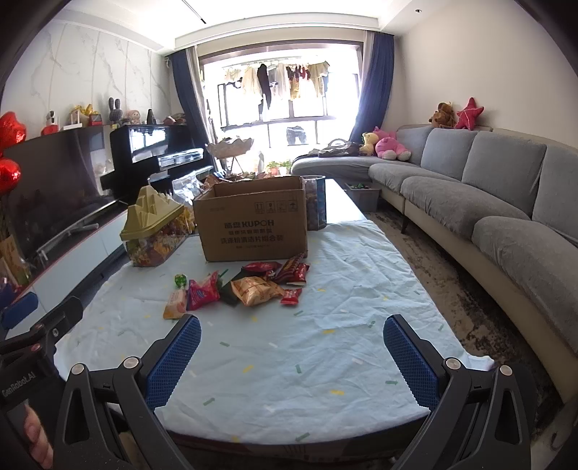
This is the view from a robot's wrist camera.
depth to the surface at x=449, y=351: 214 mm
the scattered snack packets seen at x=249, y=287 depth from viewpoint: 335 mm
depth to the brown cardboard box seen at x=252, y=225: 436 mm
